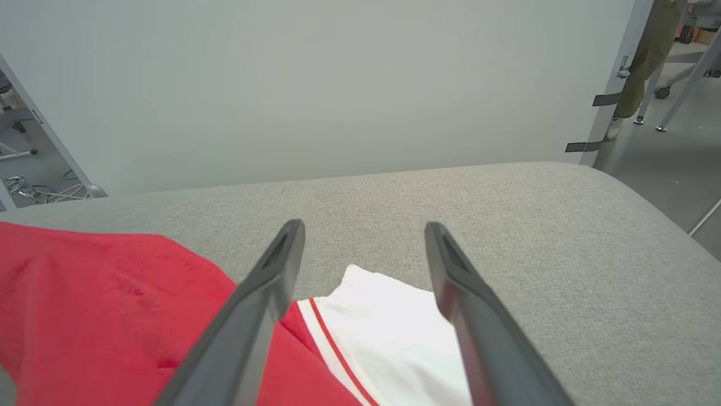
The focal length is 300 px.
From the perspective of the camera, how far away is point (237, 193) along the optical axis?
44.2 centimetres

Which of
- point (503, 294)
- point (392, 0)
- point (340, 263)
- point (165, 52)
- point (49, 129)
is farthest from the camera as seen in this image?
point (49, 129)

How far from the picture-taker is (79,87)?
1.956 feet

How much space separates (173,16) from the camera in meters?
0.50

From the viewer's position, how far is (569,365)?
0.21m

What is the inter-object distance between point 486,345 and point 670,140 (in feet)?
5.98

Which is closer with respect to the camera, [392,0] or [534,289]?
[534,289]

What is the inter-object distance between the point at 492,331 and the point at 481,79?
56.2 centimetres

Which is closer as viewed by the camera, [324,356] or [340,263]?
[324,356]

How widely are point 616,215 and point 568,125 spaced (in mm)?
316

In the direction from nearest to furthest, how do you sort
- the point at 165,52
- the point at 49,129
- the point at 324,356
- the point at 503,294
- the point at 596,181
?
the point at 324,356
the point at 503,294
the point at 596,181
the point at 165,52
the point at 49,129

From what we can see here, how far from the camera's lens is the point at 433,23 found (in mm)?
487

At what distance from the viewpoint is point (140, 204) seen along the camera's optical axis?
0.43 metres

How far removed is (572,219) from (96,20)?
81.0cm

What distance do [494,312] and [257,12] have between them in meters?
0.58

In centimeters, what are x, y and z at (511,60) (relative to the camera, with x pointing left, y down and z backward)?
(-25.8, -24.3, -51.4)

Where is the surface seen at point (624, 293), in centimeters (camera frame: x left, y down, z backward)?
(-22.1, 7.6, -25.0)

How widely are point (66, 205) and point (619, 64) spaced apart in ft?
3.14

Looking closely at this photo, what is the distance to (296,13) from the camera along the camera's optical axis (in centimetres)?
48.9

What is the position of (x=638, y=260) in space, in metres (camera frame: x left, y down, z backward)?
(-0.260, 0.054, -0.279)

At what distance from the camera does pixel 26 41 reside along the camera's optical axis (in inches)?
21.30

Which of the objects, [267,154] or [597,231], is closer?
[597,231]

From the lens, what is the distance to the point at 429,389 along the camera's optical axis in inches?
7.96
